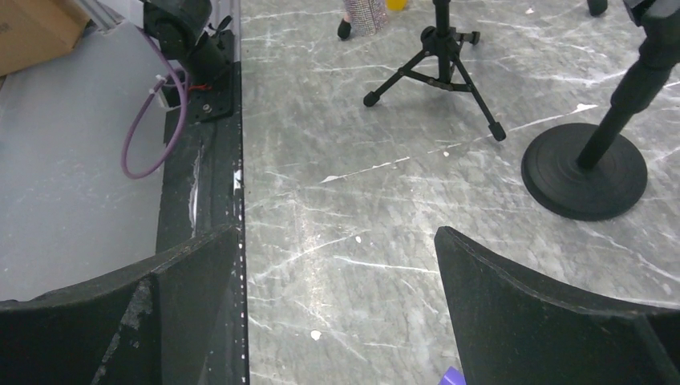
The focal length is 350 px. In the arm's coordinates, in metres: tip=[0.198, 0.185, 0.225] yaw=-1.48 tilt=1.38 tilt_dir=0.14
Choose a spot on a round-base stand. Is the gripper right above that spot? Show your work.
Round-base stand: pixel (593, 194)
Going straight down, the gripper lands at: (393, 317)
Error right in the picture ≈ 0.201 m
Error up in the picture ≈ 0.103 m
Picture right, in the arm's axes = (cos(yaw), sin(yaw)) = (cos(-1.48), sin(-1.48)) = (0.091, -0.996)
Picture up, in the arm's axes = (-sin(yaw), cos(yaw)) = (0.996, 0.091)
Move = error right × picture right + error up × picture up = 0.201 × (0.091, -0.996) + 0.103 × (0.996, 0.091) = (0.121, -0.191) m
New position = tip + move = (0.198, 0.185) + (0.121, -0.191) = (0.319, -0.006) m
Length of the move = √(0.121² + (-0.191)²) = 0.226 m
Lined up (within 0.02 m)? 0.226 ≥ 0.02, so no
